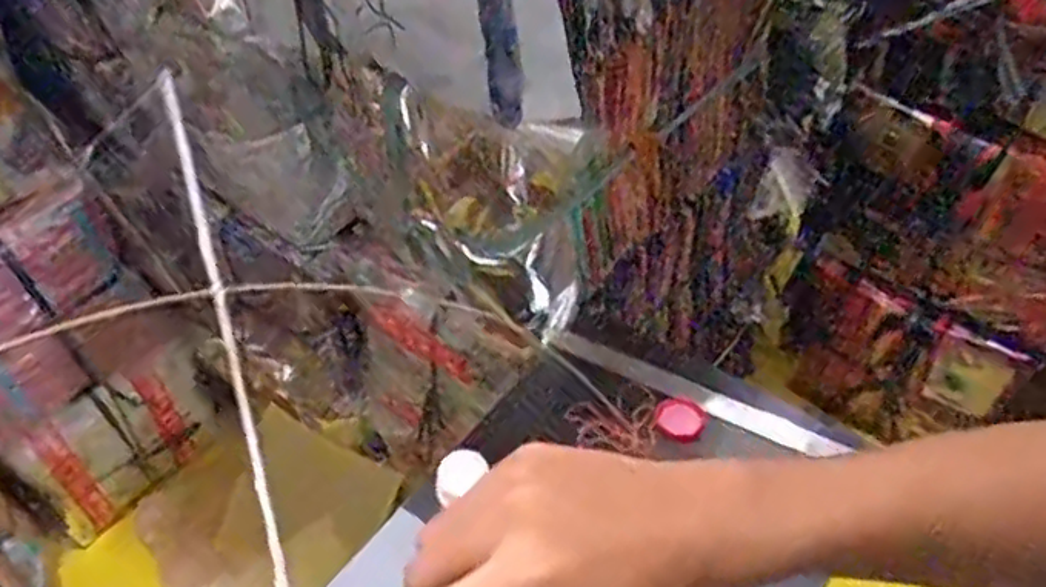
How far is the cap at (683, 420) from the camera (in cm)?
97.5
